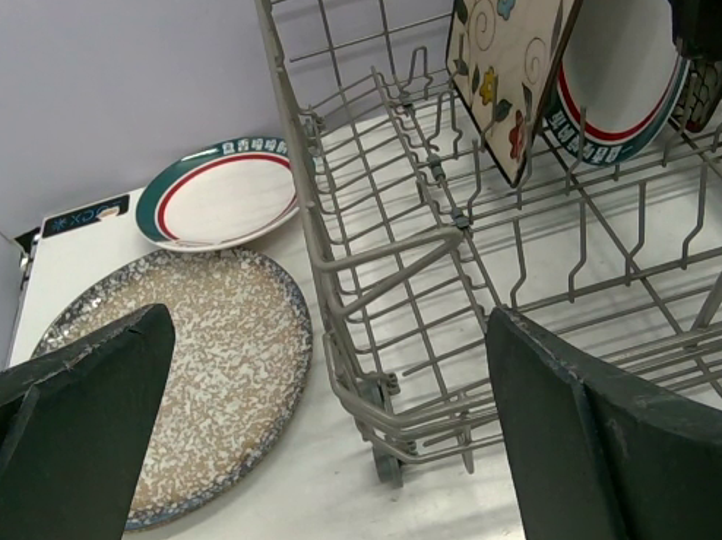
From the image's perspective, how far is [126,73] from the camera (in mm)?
584

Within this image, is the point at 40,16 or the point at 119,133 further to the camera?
the point at 119,133

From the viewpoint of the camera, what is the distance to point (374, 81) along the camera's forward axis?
2.104 feet

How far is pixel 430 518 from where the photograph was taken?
1.291 ft

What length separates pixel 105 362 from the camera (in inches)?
4.31

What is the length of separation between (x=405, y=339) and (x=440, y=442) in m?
0.10

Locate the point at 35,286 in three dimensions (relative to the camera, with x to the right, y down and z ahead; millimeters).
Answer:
(-359, 19, 622)

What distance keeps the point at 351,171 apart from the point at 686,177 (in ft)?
1.06

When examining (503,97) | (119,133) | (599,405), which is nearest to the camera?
(599,405)

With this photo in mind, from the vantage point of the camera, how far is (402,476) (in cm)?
41.4

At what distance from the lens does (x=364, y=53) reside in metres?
0.62

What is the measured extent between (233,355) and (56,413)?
16.39 inches

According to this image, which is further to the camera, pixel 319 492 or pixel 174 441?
pixel 174 441

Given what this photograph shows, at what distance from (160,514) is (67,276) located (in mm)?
317

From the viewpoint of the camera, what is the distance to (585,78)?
447mm

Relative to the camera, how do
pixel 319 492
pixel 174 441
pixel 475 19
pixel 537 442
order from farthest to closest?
pixel 475 19, pixel 174 441, pixel 319 492, pixel 537 442

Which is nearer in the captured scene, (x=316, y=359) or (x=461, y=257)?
(x=316, y=359)

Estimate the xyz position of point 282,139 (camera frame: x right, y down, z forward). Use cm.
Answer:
(-9.2, -15.4, 66.9)

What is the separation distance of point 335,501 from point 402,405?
8.7 centimetres

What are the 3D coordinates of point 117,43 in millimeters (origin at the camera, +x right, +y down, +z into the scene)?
(-243, -227, 558)

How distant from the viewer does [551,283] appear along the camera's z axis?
48.6 centimetres

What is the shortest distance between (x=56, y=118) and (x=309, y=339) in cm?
37.7

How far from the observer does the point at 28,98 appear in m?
0.58
